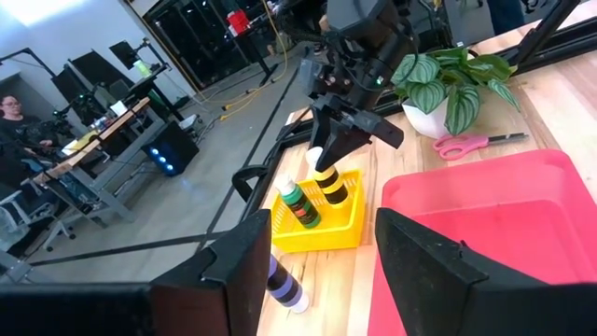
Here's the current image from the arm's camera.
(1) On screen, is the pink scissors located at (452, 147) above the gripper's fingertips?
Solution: Yes.
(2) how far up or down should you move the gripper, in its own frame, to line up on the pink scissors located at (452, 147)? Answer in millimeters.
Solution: The gripper should go 70 mm down.
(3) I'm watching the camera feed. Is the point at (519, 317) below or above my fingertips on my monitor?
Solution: In the picture, the point at (519, 317) is below the fingertips.
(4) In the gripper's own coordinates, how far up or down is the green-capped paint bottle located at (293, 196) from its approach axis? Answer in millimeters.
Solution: Move 137 mm down.
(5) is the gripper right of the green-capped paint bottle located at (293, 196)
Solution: Yes
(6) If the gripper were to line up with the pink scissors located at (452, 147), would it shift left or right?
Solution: Right, no doubt.
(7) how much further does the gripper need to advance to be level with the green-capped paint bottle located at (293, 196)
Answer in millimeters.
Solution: 320 mm ahead.
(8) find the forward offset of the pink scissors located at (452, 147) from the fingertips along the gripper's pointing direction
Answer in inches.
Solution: The pink scissors located at (452, 147): 14.0 in.
